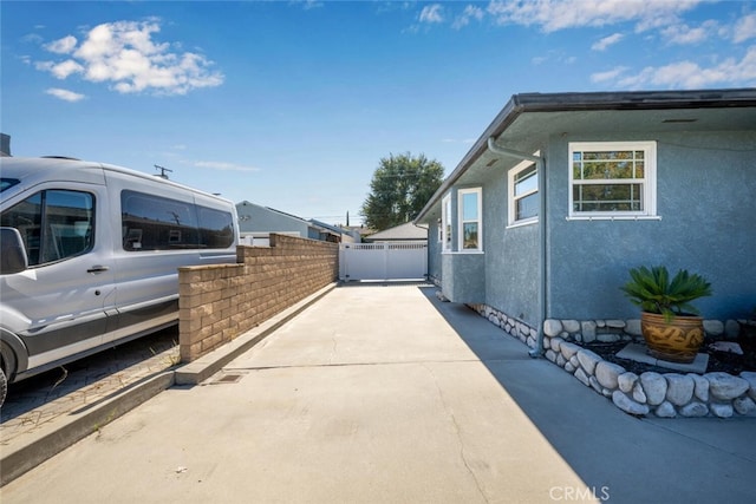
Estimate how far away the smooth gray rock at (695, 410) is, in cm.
312.5
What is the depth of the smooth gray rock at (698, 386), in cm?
313.1
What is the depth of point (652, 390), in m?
3.142
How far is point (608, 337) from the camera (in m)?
4.531
